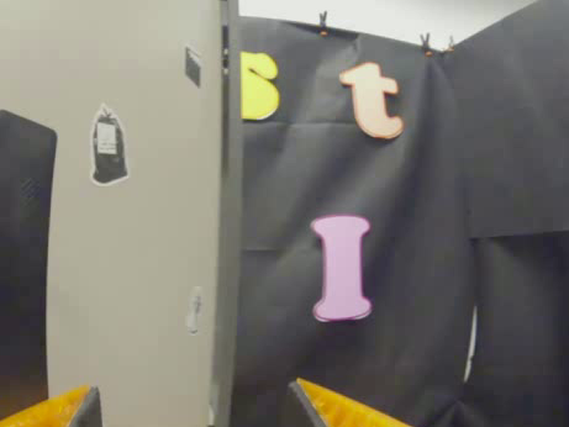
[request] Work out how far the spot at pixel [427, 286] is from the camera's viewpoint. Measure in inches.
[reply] 42.4 in
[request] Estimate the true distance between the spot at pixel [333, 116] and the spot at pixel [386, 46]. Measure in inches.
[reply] 15.1 in
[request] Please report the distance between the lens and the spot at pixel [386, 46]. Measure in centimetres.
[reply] 118.5 cm
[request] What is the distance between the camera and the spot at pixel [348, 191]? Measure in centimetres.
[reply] 108.0 cm
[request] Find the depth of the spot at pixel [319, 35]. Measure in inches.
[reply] 45.7 in
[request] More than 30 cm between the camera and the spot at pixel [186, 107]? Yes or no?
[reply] Yes
